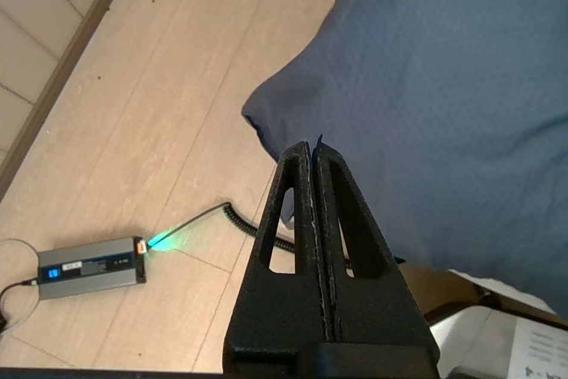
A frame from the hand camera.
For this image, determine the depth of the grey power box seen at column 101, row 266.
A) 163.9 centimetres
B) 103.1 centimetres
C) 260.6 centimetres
B
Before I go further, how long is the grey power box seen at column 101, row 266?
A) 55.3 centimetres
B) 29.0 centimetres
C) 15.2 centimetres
B
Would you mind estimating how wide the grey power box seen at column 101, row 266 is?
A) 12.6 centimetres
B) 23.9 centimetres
A
